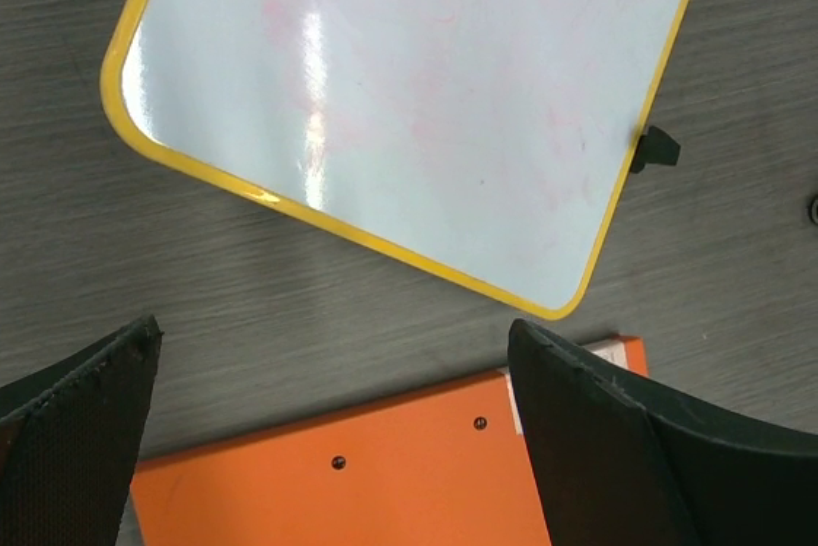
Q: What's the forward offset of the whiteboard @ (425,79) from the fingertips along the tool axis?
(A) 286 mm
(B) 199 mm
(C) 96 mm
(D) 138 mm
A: D
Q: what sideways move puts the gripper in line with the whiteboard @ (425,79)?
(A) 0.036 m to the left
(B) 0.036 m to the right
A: B
